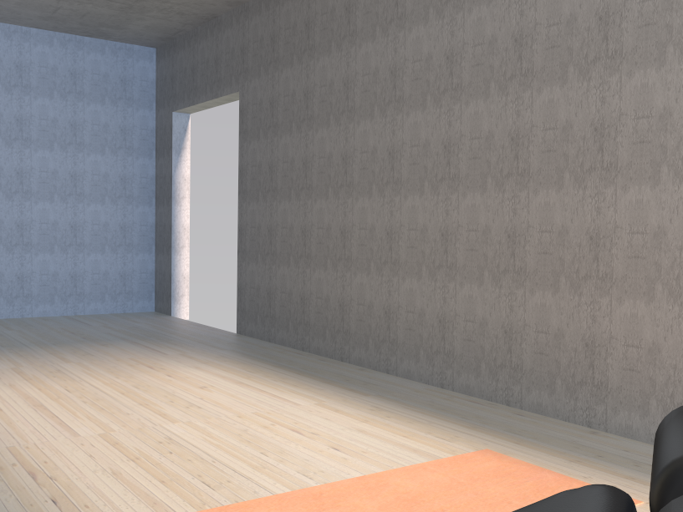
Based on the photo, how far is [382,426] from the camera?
11.2ft

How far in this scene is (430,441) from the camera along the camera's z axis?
3.17 m

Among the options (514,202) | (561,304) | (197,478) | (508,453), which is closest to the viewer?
(197,478)

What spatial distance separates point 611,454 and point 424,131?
2.16 meters

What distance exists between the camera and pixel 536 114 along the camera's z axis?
146 inches

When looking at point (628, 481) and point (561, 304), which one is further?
point (561, 304)

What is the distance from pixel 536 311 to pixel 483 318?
0.36 m

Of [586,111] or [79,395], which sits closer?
[586,111]

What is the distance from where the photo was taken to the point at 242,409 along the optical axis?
3.66 m

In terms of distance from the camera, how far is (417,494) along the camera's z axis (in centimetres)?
251

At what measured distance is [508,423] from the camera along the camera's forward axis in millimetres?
3492

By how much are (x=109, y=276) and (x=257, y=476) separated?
5.39 m

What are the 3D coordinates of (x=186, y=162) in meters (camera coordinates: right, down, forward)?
(-1.57, -0.95, 7.57)

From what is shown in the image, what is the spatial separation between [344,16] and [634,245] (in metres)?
2.70

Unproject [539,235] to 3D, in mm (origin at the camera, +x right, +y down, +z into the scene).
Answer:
(984, -99, 3690)

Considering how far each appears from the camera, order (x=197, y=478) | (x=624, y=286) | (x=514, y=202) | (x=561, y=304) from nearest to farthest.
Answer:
(x=197, y=478) → (x=624, y=286) → (x=561, y=304) → (x=514, y=202)

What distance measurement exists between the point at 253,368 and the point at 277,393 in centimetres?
75

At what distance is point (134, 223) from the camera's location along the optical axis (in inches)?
305

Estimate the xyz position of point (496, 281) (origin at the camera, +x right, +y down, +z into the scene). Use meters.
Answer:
(0.82, 0.14, 3.92)

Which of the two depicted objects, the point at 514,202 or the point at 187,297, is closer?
the point at 514,202

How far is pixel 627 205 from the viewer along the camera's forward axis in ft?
10.8

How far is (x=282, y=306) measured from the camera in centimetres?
572

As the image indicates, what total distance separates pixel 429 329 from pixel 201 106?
380cm
